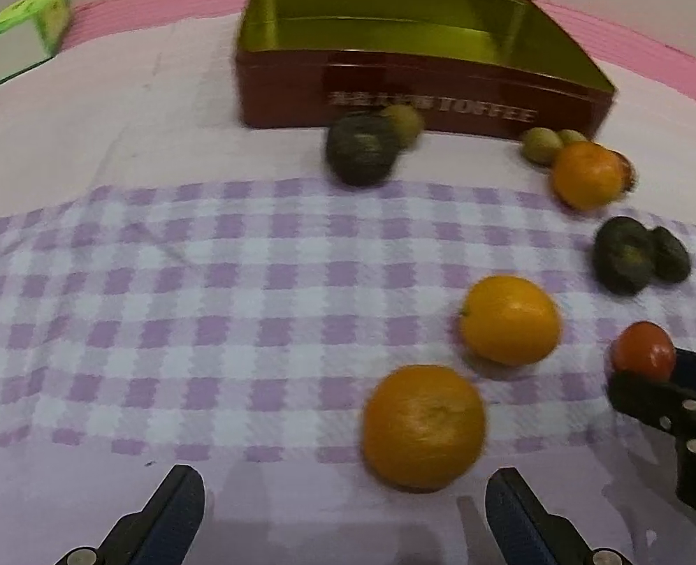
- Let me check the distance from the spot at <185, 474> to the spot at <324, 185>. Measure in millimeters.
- About 155 millimeters.
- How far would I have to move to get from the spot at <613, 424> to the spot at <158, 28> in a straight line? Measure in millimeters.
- About 462 millimeters.
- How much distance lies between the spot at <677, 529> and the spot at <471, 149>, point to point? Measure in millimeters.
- About 229 millimeters.
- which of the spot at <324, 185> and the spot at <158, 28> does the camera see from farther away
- The spot at <158, 28>.
